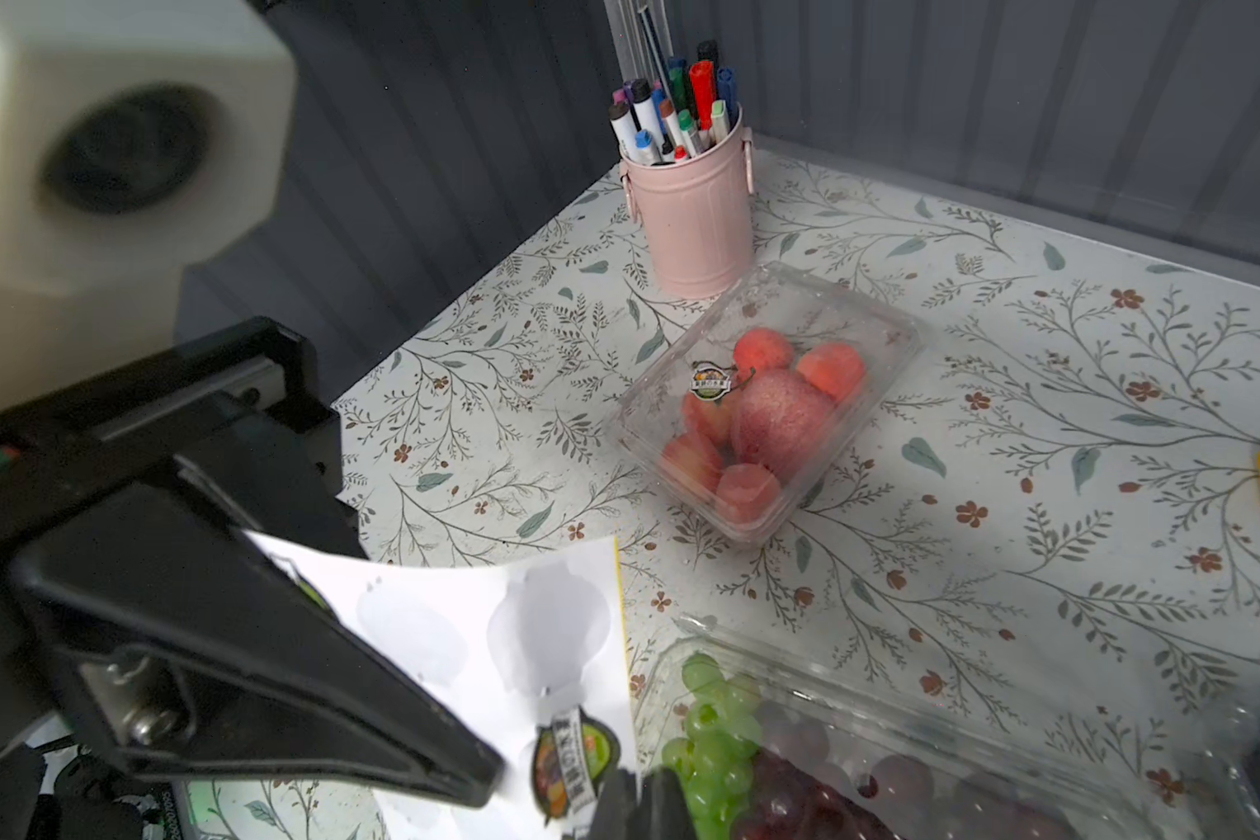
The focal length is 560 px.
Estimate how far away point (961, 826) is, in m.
0.215
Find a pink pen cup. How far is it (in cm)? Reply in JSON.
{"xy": [692, 197], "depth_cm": 42.0}
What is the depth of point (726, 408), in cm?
34.3
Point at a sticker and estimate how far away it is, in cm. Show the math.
Position in the image: (577, 744)
Opposite edges: (531, 784), (615, 737)
Apparent span = sqrt((615 - 531)^2 + (784 - 737)^2) = 96 px
Physical span: about 1.7 cm
Distance = focal length * physical span / apparent span = 560 * 1.7 / 96 = 9.9 cm
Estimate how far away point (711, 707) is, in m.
0.271
